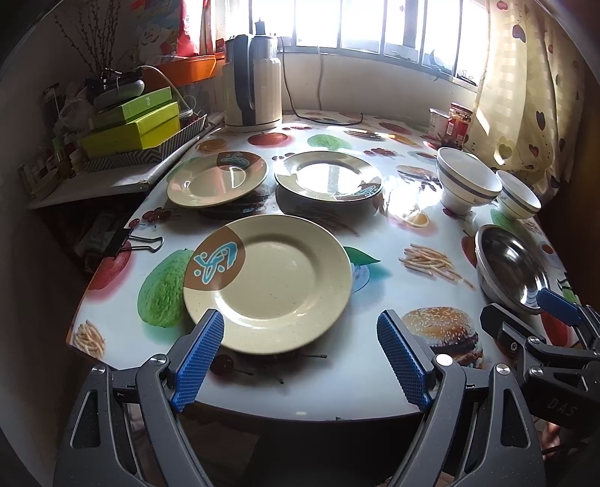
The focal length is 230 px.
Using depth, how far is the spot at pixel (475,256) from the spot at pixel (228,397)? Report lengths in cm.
30.1

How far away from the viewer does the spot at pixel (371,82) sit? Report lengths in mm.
569

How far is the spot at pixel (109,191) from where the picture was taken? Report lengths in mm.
347

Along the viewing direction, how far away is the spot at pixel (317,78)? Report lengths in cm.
58.2

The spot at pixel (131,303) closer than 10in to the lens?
yes

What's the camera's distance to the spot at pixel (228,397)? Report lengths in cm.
13.4

